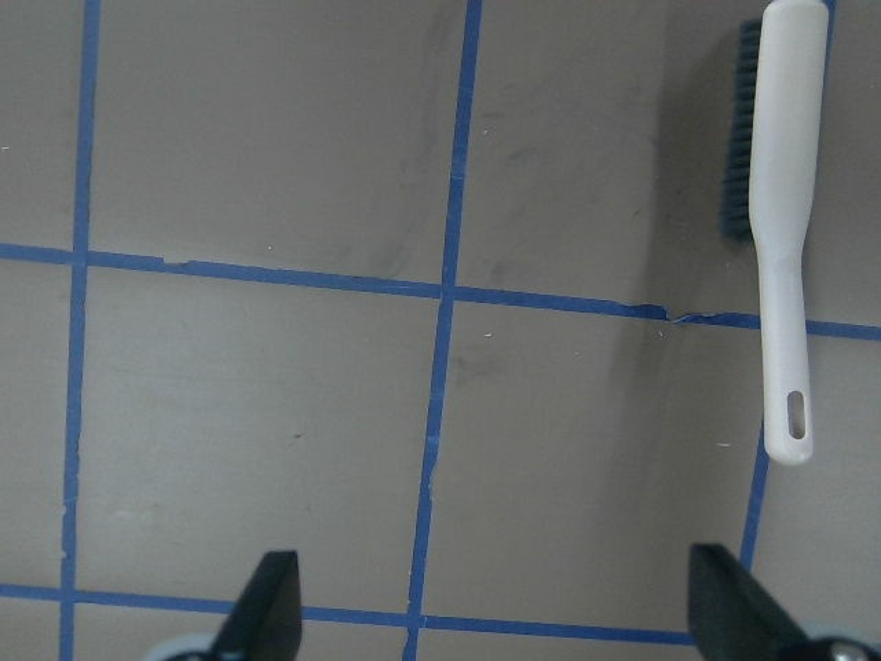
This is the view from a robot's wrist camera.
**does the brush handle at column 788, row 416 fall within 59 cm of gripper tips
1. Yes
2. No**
1

